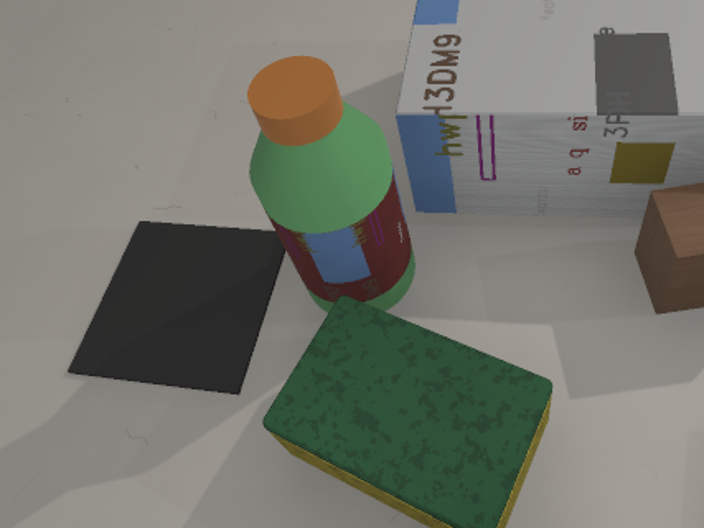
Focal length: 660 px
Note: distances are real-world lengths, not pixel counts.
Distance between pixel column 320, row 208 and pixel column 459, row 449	9.7 cm
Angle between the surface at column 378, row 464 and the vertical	90 degrees
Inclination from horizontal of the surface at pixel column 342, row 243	90 degrees
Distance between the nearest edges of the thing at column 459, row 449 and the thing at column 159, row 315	3.4 cm
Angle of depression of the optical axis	56 degrees
